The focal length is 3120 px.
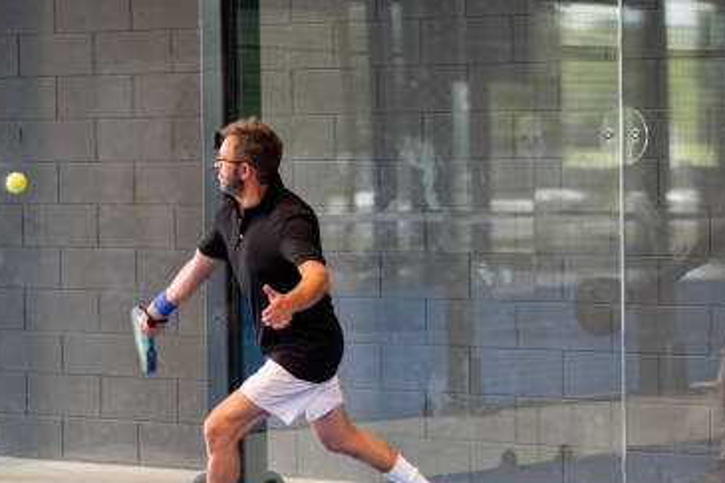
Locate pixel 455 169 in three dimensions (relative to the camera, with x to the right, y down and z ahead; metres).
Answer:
(0.35, -0.27, 11.72)

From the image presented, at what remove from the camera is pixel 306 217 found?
32.4ft

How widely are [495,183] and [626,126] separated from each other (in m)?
0.72

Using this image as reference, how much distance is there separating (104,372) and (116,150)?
1042 mm

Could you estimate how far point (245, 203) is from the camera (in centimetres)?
1012

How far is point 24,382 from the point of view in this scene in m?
14.6

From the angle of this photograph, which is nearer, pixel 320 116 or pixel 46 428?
pixel 320 116

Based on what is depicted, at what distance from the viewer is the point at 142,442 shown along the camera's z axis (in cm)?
1421

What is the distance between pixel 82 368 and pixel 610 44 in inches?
165

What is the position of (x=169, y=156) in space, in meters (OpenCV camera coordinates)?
(-0.86, -0.38, 13.89)

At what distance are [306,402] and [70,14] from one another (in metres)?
4.50

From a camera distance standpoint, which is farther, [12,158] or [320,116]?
[12,158]

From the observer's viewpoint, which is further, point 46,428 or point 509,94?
point 46,428

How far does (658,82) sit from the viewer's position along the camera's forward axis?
10963 mm

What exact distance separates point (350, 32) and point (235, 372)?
1521 mm

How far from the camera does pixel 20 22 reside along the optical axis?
14.4m

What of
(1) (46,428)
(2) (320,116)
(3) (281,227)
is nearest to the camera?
(3) (281,227)

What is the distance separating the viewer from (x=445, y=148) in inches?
462

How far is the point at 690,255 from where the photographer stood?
1103 centimetres

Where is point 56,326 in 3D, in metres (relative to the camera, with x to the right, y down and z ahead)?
(-1.42, 0.40, 14.46)

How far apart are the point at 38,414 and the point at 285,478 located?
219cm

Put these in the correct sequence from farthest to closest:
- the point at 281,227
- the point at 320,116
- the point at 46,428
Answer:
the point at 46,428
the point at 320,116
the point at 281,227

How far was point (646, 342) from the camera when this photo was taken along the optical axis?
36.9 ft
